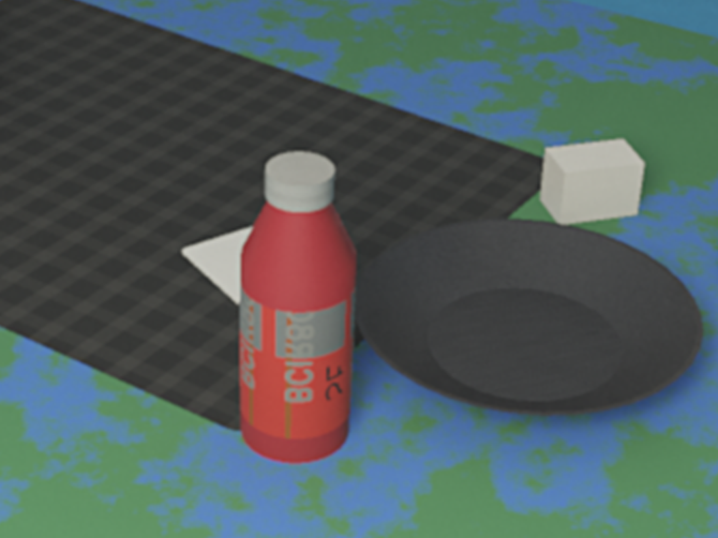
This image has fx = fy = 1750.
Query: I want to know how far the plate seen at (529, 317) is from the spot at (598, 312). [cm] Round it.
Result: 4 cm
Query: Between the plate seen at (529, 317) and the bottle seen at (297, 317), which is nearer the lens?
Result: the bottle
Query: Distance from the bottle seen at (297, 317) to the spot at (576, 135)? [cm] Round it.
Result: 38 cm
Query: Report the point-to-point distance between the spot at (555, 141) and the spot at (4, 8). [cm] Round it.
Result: 41 cm
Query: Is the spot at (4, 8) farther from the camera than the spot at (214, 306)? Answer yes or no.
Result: yes
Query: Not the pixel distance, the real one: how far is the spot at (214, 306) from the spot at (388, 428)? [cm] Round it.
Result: 14 cm
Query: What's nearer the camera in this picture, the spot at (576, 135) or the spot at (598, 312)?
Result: the spot at (598, 312)
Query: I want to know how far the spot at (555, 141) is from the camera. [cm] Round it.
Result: 110 cm
